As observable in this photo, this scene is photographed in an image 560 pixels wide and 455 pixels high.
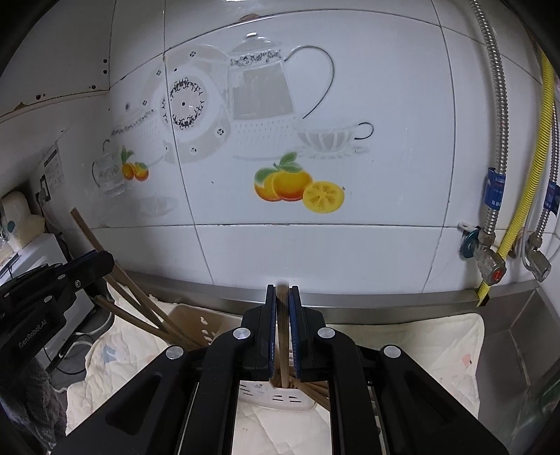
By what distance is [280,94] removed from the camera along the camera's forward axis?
0.183 m

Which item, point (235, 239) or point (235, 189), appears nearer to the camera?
point (235, 189)

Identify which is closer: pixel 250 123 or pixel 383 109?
pixel 383 109

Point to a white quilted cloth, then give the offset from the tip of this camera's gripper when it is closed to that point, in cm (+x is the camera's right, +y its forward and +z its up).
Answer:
(437, 354), offset (26.1, 11.6, -15.5)

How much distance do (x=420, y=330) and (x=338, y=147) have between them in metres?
0.283

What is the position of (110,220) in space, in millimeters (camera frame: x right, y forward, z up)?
(-336, 333, 35)

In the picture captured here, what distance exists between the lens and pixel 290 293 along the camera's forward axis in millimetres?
114

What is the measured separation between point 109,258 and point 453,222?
363mm

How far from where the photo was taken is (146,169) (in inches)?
10.17

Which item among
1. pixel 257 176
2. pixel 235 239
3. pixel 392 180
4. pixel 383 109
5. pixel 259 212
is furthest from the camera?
pixel 235 239

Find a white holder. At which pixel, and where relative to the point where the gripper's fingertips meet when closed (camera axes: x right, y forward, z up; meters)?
[280,394], offset (0.001, 0.071, -0.142)

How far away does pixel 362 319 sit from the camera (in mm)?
277

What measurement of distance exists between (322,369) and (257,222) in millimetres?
215

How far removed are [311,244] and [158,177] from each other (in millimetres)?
230

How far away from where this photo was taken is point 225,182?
0.247 metres

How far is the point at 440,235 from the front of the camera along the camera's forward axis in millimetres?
217

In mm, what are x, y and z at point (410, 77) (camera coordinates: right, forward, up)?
(133, 141, 162)

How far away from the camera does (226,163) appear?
234 mm

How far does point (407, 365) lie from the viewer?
0.173 feet
